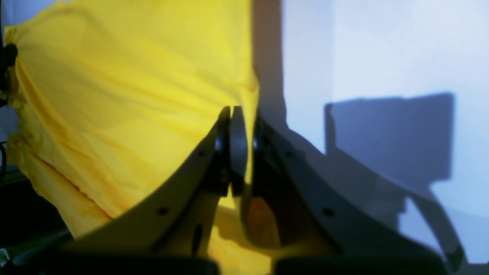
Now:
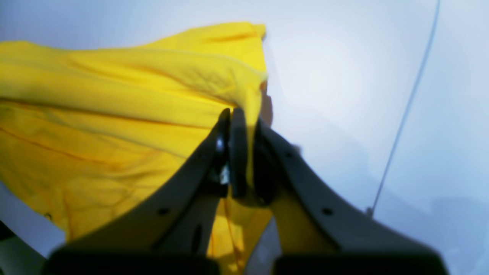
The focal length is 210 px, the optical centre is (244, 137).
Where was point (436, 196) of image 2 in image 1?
out of view
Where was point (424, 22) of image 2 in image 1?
out of view
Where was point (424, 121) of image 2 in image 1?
out of view
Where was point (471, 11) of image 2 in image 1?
out of view
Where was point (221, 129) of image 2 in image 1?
on the gripper
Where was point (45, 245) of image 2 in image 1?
hidden
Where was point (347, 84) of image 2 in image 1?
out of view
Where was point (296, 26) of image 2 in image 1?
out of view
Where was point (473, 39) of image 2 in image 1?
out of view
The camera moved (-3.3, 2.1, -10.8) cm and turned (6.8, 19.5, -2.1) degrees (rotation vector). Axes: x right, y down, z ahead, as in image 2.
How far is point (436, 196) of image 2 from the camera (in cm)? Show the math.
Match in image 1: out of view, so can't triangulate
Estimated depth ≈ 18.2 cm
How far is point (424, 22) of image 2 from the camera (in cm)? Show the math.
Match in image 1: out of view, so can't triangulate
Estimated depth ≈ 16.9 cm
